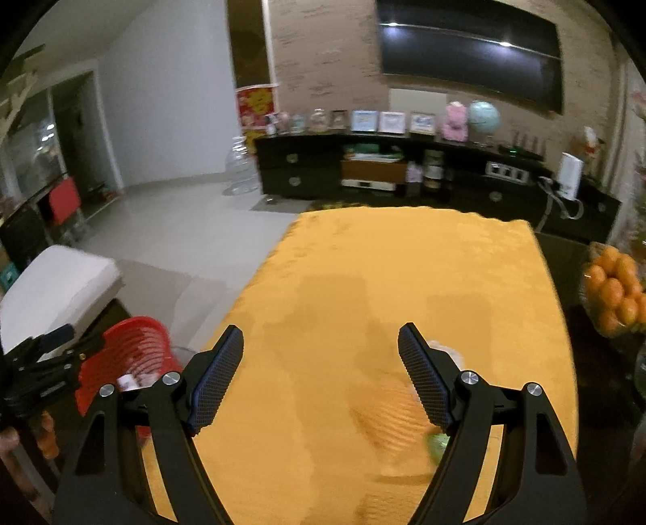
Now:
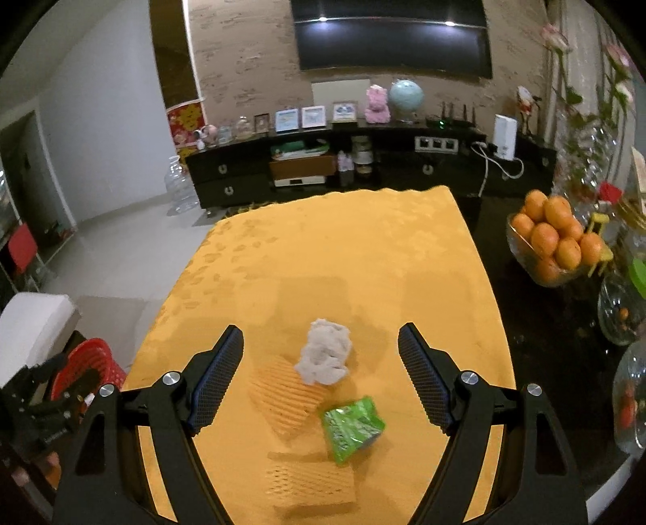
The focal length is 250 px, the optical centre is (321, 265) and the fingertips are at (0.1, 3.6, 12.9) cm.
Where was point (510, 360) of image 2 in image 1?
[575, 399]
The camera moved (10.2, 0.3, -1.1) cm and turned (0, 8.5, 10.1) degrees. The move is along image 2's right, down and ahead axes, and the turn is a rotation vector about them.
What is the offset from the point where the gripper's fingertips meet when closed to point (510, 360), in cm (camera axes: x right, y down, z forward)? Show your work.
Same point in image 1: (575, 399)
Lens distortion: too large to triangulate
Depth by eye ≈ 20.6 cm
Right of the camera ≈ 21.3 cm
Down from the camera ≈ 10.6 cm
Offset = (right, down, depth) - fingertips = (21.3, 10.6, 20.6) - (0.1, 3.6, 12.9) = (21.2, 7.0, 7.7) cm
Between the fingers? no
